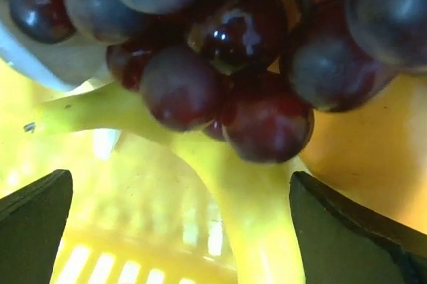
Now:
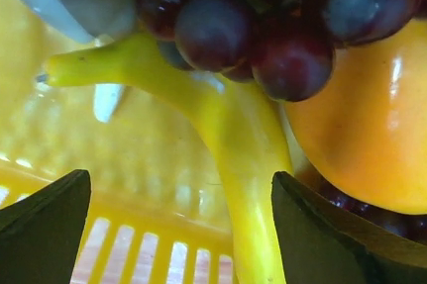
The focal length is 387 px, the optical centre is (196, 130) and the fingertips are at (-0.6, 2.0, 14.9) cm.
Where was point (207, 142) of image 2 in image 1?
[204, 184]
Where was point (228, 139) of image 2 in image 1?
[226, 181]
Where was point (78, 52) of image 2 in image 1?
[66, 99]
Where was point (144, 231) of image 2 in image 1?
[150, 267]
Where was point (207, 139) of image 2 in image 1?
[204, 182]
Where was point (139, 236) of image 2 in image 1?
[144, 273]
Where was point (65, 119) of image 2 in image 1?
[68, 156]
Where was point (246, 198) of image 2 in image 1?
[249, 238]
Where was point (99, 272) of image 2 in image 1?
out of view
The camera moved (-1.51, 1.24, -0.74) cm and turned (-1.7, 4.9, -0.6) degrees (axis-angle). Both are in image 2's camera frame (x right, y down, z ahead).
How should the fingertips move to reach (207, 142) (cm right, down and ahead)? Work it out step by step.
Match in image 1: (204, 184)
Lens distortion: small
With the camera's turn undone = (204, 184) rotated by (1.7, -4.9, 0.6) degrees = (170, 172)
Disparity in x = 170 - 207 = -37 px
Pixels from centre = 170 - 196 = -26 px
Depth = (focal length × move right - pixels from centre × move ahead) / disparity = (387 × (-1.51) - (-26) × (-0.74)) / (-37) = (-584.37 - 19.24) / (-37) = -603.61 / (-37) = 16.3 cm
Right of the camera = (x - centre x) × depth / focal length = (207 - 196) × 16.3 / 387 = 0.5 cm
Down from the camera = (y - centre y) × depth / focal length = (142 - 130) × 16.3 / 387 = 0.5 cm
From the fingertips = (right, down, depth) - fingertips = (0.5, 0.5, 16.3) - (-0.6, 2.0, 14.9) = (1.1, -1.5, 1.4) cm
If I closed now, would that point be between the fingertips? no
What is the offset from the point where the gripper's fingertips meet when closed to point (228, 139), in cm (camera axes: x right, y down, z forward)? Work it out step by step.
Match in image 1: (226, 181)
Lens distortion: small
With the camera's turn undone = (226, 181) rotated by (1.7, -4.9, 0.6) degrees = (192, 169)
Disparity in x = 192 - 228 = -36 px
Pixels from centre = 192 - 196 = -4 px
Depth = (focal length × move right - pixels from centre × move ahead) / disparity = (387 × (-1.51) - (-4) × (-0.74)) / (-36) = (-584.37 - 2.96) / (-36) = -587.33 / (-36) = 16.3 cm
Right of the camera = (x - centre x) × depth / focal length = (228 - 196) × 16.3 / 387 = 1.3 cm
Down from the camera = (y - centre y) × depth / focal length = (139 - 130) × 16.3 / 387 = 0.4 cm
From the fingertips = (right, down, depth) - fingertips = (1.3, 0.4, 16.3) - (-0.6, 2.0, 14.9) = (1.9, -1.6, 1.4) cm
If I closed now, would that point be between the fingertips? no
